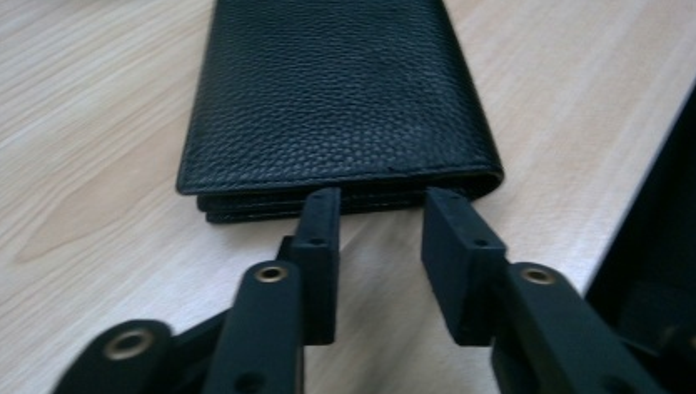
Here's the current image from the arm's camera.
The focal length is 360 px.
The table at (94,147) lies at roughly 13.7 centimeters from the camera.
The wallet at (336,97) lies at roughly 10.9 centimeters from the camera.
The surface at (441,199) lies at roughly 8.9 centimeters from the camera.
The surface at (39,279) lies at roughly 11.1 centimeters from the camera.
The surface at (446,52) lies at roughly 12.4 centimeters from the camera.
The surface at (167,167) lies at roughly 13.1 centimeters from the camera.
